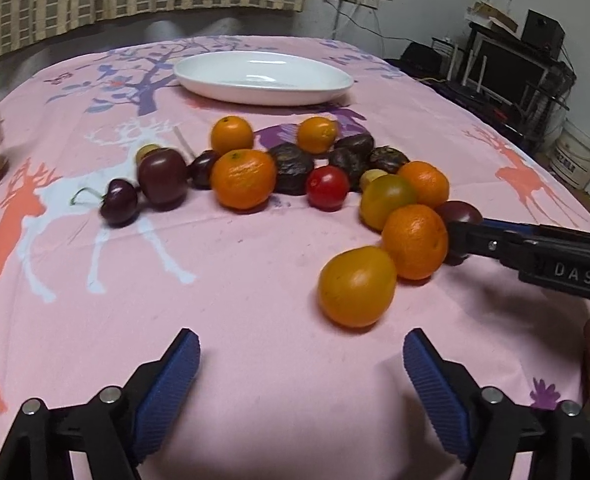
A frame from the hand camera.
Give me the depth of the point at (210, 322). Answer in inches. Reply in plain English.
The camera's distance to the point at (210, 322) comes out to 5.5 inches.
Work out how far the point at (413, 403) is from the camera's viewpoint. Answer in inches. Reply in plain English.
The point at (413, 403) appears at a camera distance of 4.5 inches.
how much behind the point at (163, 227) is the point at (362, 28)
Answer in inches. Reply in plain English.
The difference in camera distance, the point at (362, 28) minus the point at (163, 227), is 39.0 inches.
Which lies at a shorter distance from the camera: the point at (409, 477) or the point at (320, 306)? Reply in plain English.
Between the point at (409, 477) and the point at (320, 306), the one more in the foreground is the point at (409, 477).
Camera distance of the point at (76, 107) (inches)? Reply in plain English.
The point at (76, 107) is at a depth of 12.1 inches.
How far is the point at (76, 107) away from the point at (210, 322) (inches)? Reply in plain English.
The estimated distance from the point at (210, 322) to the point at (76, 107) is 14.9 inches.
